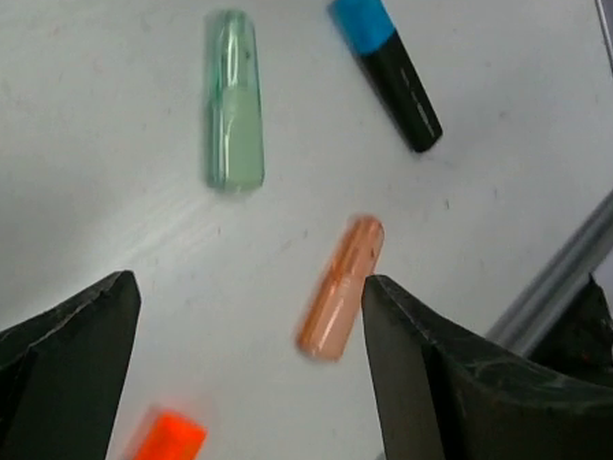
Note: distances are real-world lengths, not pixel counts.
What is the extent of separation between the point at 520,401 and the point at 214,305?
21.6 centimetres

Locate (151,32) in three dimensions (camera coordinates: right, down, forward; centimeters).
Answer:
(-7.0, -8.9, 23.6)

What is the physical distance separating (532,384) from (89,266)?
0.20 metres

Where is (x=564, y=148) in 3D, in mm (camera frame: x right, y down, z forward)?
(204, -65, 440)

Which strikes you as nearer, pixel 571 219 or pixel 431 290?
pixel 431 290

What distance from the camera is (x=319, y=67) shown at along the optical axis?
0.960 ft

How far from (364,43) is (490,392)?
0.26 meters

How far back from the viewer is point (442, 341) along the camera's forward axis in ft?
0.32

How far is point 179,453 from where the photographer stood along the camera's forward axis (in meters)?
0.24

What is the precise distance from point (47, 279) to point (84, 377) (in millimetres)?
130

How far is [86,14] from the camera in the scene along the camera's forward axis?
0.22m

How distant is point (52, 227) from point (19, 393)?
0.509ft

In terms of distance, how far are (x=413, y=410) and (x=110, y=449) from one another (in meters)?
0.19

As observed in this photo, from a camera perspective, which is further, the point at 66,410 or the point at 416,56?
the point at 416,56

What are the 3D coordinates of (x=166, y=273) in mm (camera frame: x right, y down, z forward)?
(-66, 20, 249)

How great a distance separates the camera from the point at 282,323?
291 mm

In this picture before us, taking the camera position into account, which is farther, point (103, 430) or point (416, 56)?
point (416, 56)

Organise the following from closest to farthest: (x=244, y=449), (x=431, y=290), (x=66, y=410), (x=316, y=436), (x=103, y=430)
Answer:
(x=66, y=410)
(x=103, y=430)
(x=244, y=449)
(x=316, y=436)
(x=431, y=290)

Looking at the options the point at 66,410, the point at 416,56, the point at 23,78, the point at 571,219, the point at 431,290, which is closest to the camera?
the point at 66,410

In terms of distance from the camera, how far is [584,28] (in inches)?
17.52

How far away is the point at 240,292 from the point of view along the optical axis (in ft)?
0.90

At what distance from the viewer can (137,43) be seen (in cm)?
23.3

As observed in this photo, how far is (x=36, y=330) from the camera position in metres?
0.10
